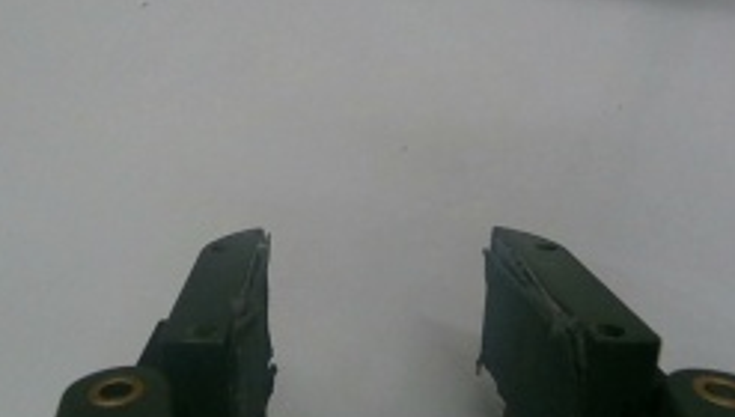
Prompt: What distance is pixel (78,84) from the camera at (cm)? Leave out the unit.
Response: 18.5

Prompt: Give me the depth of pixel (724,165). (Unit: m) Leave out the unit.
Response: 0.140

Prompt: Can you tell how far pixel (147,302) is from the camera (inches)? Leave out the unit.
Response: 5.5

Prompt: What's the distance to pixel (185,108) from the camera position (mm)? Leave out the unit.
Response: 173

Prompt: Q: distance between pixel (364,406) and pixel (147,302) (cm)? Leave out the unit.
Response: 5.4

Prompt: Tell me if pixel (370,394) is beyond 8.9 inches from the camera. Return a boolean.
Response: false

